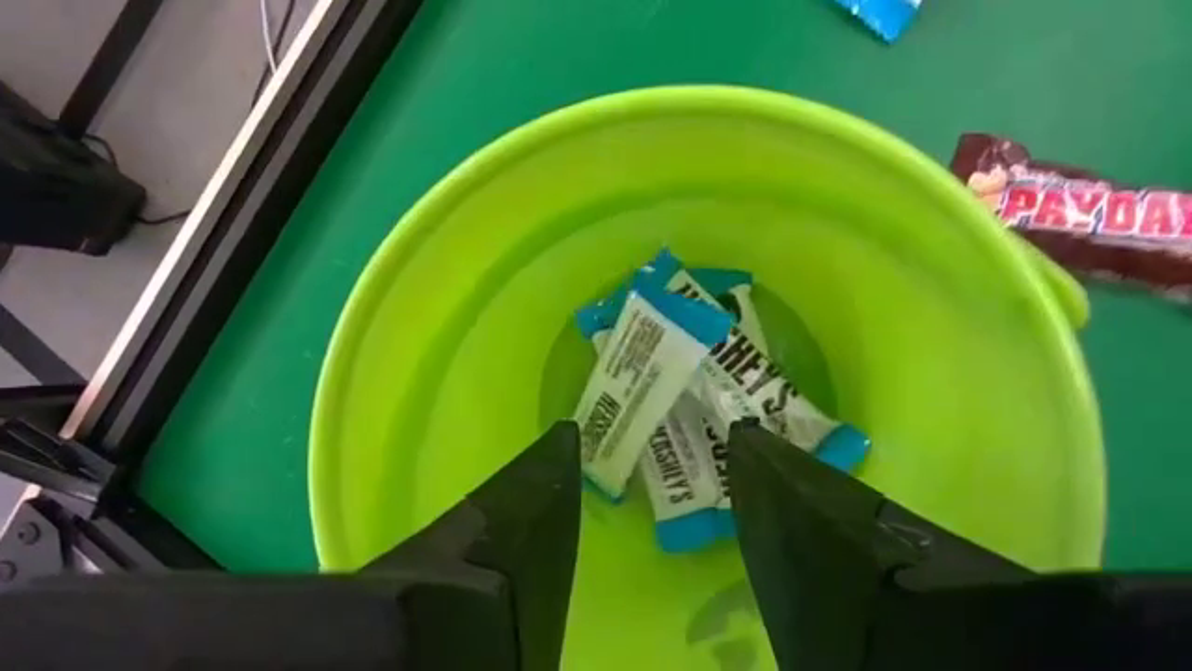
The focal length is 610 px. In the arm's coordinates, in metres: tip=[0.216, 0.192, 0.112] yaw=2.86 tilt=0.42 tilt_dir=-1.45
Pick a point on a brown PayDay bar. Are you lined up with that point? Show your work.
Brown PayDay bar: at (1107, 226)
Spot straight below the gripper: (677, 415)
Gap right in the picture ≈ 0.129 m
Gap up in the picture ≈ 0.056 m
Picture right, in the arm's axes = (cos(yaw), sin(yaw)) = (cos(2.86), sin(2.86)) = (-0.961, 0.278)
Picture up, in the arm's axes = (-sin(yaw), cos(yaw)) = (-0.278, -0.961)
Move = gap right × picture right + gap up × picture up = 0.129 × (-0.961, 0.278) + 0.056 × (-0.278, -0.961) = (-0.140, -0.018) m
New position = tip + move = (0.216, 0.192) + (-0.140, -0.018) = (0.076, 0.174) m
Length of the move = √((-0.140)² + (-0.018)²) = 0.141 m
Lined up (within 0.02 m)? 0.141 ≥ 0.02, so no
